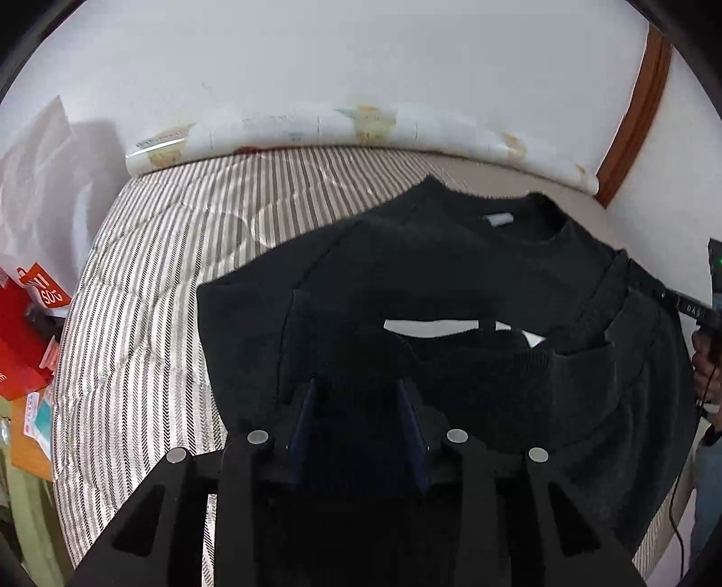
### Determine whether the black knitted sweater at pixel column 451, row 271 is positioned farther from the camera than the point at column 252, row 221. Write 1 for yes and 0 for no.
0

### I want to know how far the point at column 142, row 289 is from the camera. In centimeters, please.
Looks like 15.7cm.

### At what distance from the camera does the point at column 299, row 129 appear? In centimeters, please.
The point at column 299, row 129 sits about 25.6cm away.

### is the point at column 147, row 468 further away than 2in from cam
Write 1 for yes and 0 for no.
1

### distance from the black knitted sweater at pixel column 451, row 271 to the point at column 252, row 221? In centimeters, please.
About 15.7cm apart.

